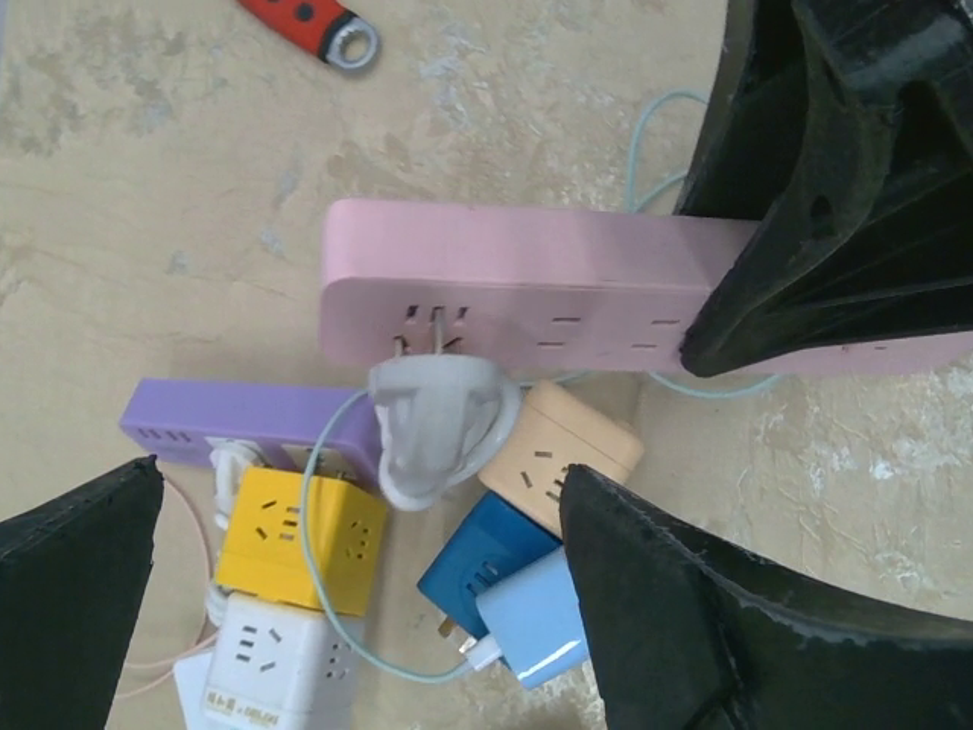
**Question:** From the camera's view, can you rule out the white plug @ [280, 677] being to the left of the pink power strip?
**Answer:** No

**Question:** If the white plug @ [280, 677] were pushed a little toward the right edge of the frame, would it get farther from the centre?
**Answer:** No

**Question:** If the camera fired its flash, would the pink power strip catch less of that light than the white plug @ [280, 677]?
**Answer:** No

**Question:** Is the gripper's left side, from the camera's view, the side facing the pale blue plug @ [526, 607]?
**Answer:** No

